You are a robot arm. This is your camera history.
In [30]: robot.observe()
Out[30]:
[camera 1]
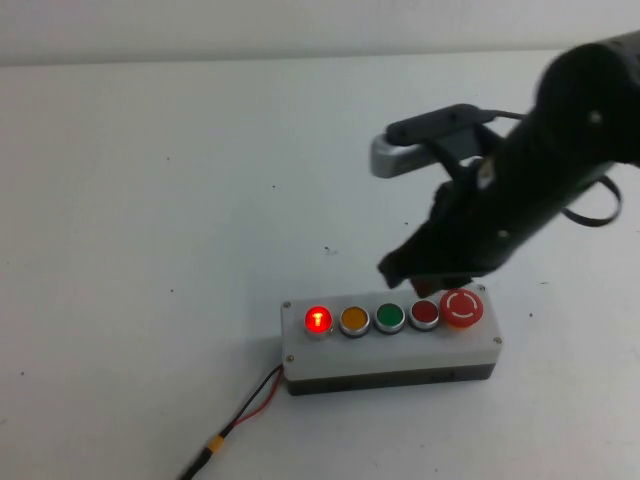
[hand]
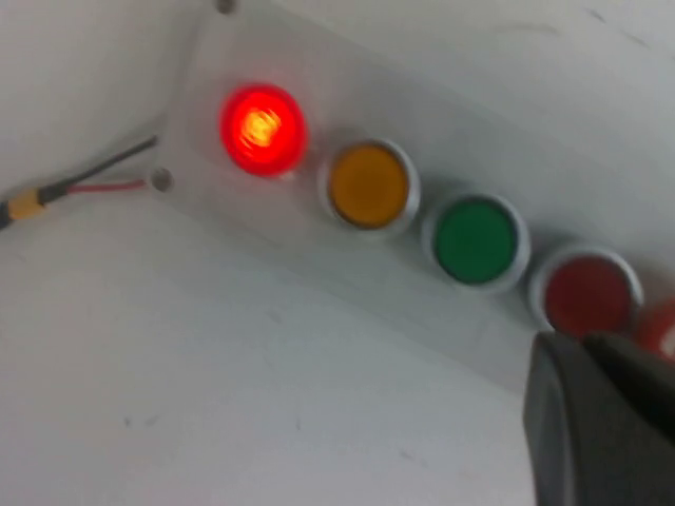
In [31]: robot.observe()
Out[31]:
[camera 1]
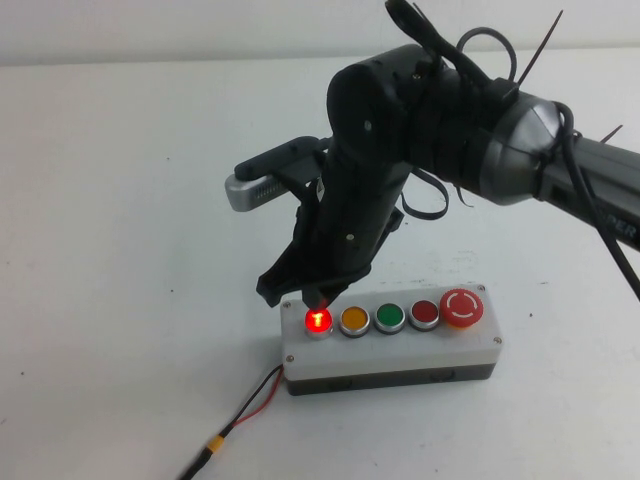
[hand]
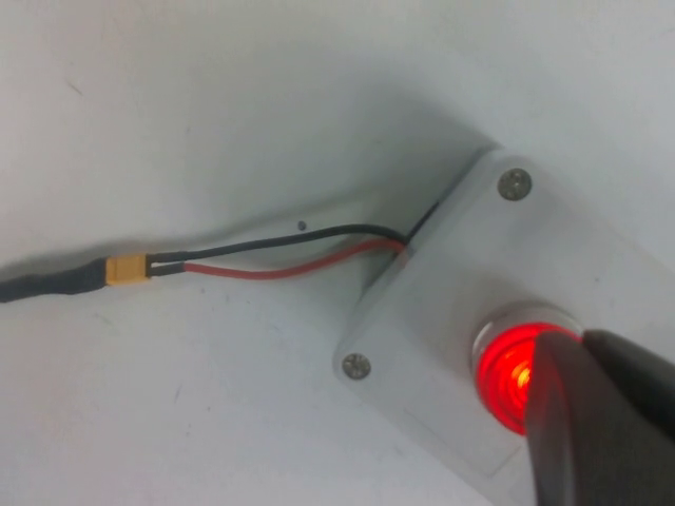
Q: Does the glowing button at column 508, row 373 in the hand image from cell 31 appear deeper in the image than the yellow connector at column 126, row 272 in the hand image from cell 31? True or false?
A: false
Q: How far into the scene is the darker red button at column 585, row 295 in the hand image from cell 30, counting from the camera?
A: 183 mm
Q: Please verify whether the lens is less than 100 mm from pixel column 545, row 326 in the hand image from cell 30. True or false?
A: false
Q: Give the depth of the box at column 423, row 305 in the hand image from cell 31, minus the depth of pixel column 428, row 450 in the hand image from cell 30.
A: -117 mm
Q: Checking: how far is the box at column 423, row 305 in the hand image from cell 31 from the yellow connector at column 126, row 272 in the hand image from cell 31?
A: 128 mm
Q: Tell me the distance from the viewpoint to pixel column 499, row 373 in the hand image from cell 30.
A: 201 mm
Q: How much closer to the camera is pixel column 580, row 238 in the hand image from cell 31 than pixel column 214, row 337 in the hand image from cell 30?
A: 140 mm
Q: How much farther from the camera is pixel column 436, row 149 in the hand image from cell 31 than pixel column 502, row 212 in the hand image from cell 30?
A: 29 mm
